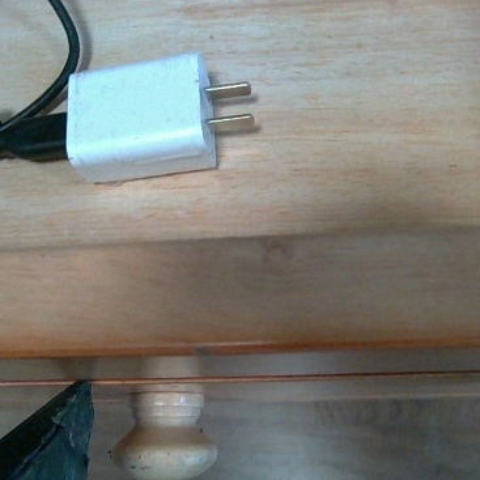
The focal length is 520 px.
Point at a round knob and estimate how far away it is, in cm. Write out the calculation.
Position in the image: (165, 438)
Edges: (121, 438), (205, 434)
Size in pixels = sqrt((205 - 121)^2 + (438 - 434)^2) = 84 px
Real size: about 1.6 cm
Distance = focal length * real size / size in pixels = 520 * 1.6 / 84 = 9.9 cm
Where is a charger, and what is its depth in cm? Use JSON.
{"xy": [139, 119], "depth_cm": 14.5}
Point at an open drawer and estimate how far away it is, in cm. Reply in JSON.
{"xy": [421, 58], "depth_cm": 17.2}
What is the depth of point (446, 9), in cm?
17.7
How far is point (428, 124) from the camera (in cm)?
16.4
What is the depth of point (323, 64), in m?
0.17
